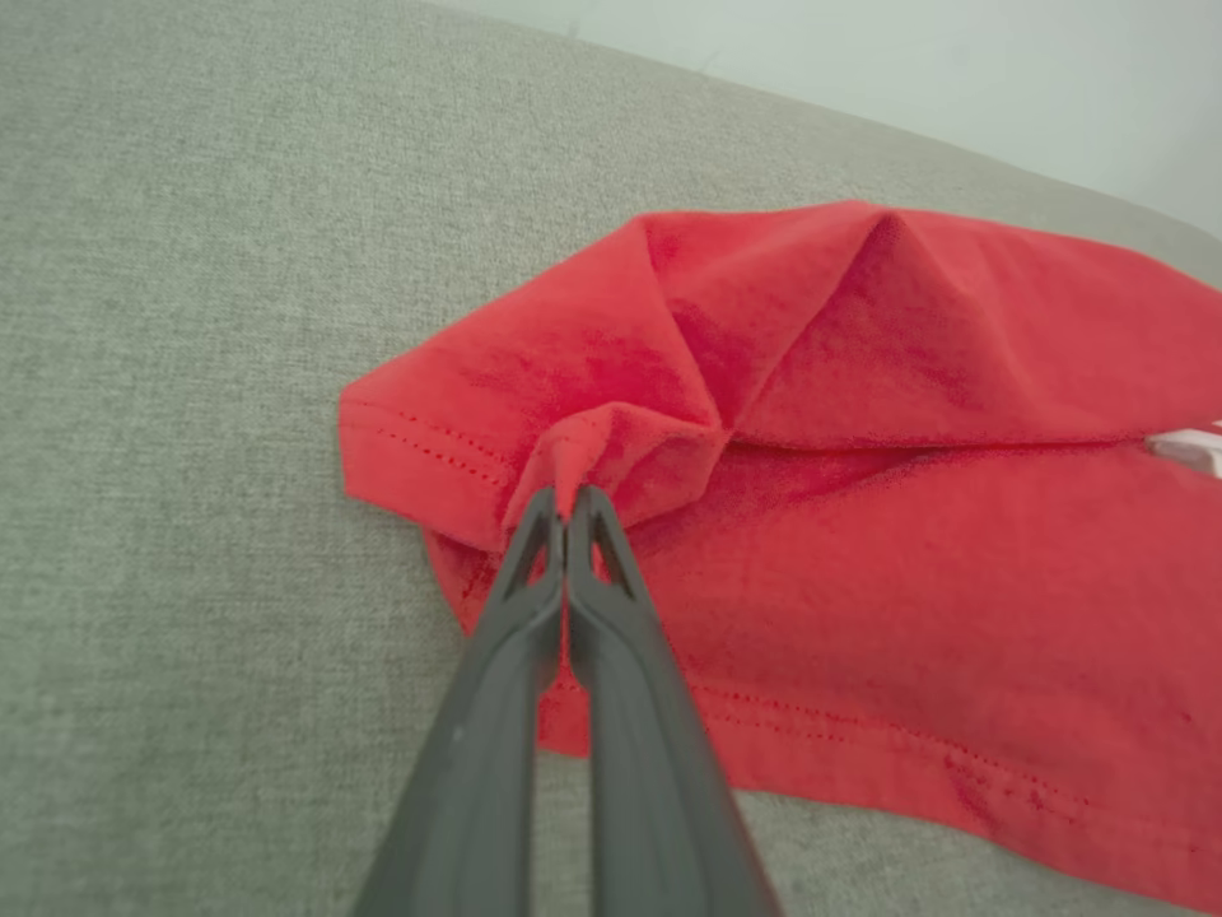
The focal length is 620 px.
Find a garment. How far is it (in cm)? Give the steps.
Pixel: (1021, 632)
Edges: (801, 795), (955, 217)
Size in pixels = sqrt((955 - 801)^2 + (795 - 217)^2) = 598 px
True size ≈ 12.9 cm
Distance from the camera = focal length * true size / size in pixels = 620 * 12.9 / 598 = 13.4 cm
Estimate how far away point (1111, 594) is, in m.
0.13
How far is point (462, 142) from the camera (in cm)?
19.0
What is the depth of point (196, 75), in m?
0.17
